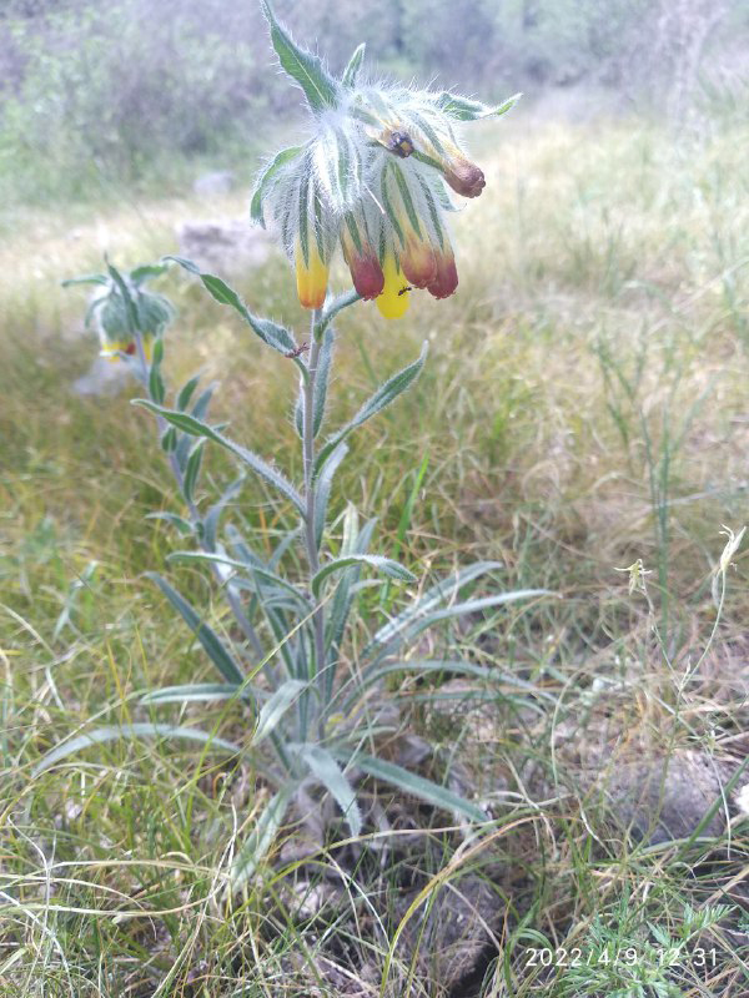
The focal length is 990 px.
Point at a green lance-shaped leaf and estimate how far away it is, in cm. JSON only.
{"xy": [131, 732], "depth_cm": 36.2}
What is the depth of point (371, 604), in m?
0.451
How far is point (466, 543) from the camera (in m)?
0.497
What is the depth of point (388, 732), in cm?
39.9
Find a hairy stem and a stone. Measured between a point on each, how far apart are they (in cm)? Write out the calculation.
Hairy stem: pixel (310, 474), depth ≈ 33.6 cm
Stone: pixel (667, 796), depth ≈ 36.0 cm
Offset in the image plane ≈ 17.4 cm
Depth offset = 36.0 − 33.6 = 2.4 cm
Straight-line distance = √(offset in the image plane² + depth offset²) = √(17.4² + 2.4²) = 17.6 cm
